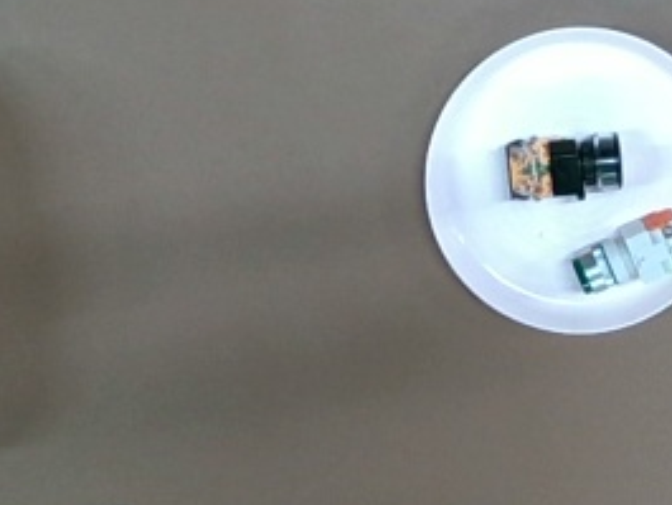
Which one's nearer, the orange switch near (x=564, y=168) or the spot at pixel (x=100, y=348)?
The orange switch near (x=564, y=168)

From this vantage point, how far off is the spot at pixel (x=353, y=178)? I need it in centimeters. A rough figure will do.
61 cm

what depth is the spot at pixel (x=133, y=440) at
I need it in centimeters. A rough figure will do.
68 cm

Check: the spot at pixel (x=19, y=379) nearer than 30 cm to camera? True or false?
False

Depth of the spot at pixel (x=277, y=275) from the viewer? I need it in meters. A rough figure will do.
0.63 m

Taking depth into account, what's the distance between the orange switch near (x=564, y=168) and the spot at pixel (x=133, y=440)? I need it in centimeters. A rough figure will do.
33 cm

